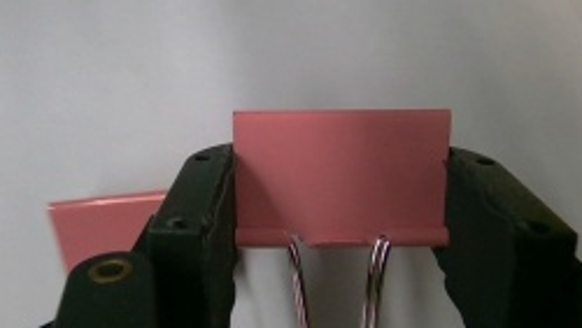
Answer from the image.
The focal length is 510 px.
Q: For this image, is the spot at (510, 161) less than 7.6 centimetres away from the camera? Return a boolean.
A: false
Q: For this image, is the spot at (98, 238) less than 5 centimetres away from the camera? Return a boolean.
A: false
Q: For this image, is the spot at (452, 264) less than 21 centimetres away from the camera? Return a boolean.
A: true
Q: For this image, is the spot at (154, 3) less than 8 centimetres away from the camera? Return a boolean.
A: false
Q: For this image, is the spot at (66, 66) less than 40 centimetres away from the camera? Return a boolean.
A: true
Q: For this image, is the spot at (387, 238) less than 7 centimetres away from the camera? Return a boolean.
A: false
